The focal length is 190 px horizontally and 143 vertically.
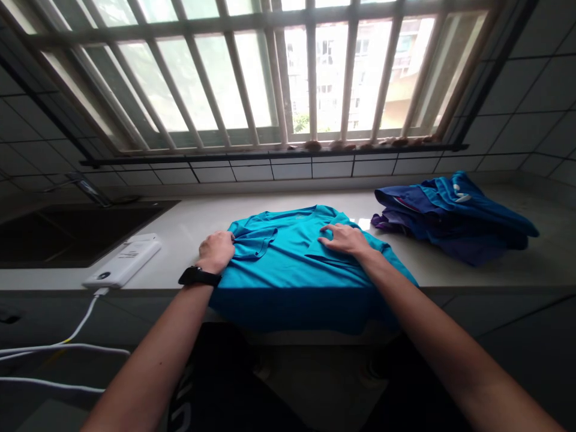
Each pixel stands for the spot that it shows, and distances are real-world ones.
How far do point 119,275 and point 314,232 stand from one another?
1.389ft

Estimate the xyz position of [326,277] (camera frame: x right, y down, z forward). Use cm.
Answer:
(7.5, 15.7, 35.0)

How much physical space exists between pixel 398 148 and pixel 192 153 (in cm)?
71.0

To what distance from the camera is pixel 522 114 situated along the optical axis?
50.2cm

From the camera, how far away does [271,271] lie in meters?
0.382

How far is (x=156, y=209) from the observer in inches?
30.96

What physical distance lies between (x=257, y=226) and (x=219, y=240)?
14.9 cm

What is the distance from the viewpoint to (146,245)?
478 millimetres

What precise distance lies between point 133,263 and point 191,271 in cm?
18.9

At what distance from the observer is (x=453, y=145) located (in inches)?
23.49

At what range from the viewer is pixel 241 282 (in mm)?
367

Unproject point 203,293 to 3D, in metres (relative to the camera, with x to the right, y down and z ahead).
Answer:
(-0.133, 0.163, 0.305)

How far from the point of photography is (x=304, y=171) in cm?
70.9

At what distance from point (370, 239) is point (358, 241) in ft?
0.172

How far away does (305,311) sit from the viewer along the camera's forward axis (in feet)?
1.403

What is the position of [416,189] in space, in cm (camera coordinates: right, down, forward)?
(31.6, -8.6, 44.5)

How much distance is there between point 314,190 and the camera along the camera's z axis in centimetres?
77.3

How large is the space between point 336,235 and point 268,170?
458mm
